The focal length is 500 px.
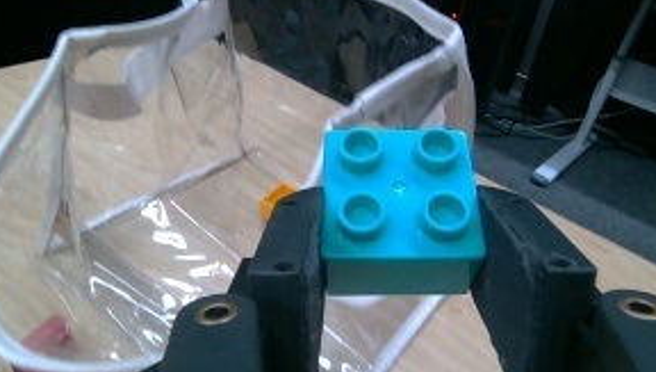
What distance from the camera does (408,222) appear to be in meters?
0.095

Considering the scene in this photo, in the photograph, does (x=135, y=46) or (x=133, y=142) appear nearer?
(x=135, y=46)

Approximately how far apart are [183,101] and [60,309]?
0.165 metres

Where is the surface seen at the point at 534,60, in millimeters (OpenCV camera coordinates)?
(866, -526, 2031)

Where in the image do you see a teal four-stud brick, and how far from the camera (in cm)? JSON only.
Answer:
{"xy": [402, 211], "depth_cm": 9.7}

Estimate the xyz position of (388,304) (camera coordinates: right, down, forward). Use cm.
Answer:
(4.5, 8.7, 36.2)

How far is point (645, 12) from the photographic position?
1.557 metres

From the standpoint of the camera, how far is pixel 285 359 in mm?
73

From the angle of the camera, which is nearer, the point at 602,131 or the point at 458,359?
the point at 458,359

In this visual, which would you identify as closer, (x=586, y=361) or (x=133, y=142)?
(x=586, y=361)

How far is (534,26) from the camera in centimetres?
198.6

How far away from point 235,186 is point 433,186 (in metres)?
0.372

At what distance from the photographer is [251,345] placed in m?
0.061

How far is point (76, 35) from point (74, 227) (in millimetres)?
178

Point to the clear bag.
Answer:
(174, 201)

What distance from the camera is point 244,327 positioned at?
6.4 centimetres

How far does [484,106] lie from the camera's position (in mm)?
1796

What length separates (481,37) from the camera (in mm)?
2062

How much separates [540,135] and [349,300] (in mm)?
1874
